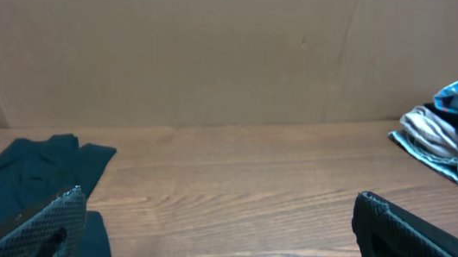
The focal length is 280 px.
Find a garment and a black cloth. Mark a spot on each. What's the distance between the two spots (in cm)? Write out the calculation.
Garment: pixel (432, 132), depth ≈ 59.8 cm
Black cloth: pixel (36, 167), depth ≈ 54.4 cm
Gap in the image plane ≈ 81.8 cm
Depth gap = 59.8 − 54.4 = 5.4 cm
Distance = √(gap in the image plane² + depth gap²) = √(81.8² + 5.4²) = 82.0 cm
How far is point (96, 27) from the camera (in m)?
0.592
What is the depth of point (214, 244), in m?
0.421
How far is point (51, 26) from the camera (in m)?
0.585
